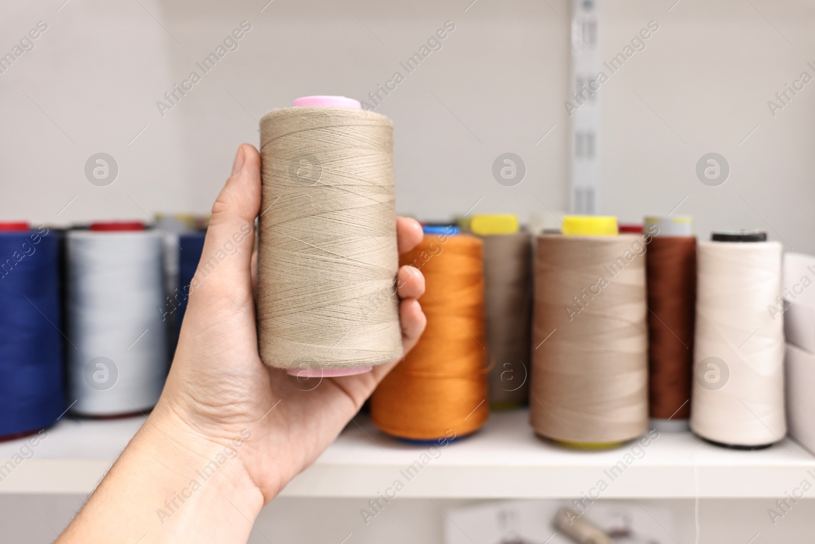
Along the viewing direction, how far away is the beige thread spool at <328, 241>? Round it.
27cm
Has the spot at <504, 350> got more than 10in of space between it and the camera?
Yes
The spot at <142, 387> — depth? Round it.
36cm
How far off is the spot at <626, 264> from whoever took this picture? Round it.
31cm
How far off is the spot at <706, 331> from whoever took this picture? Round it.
32cm
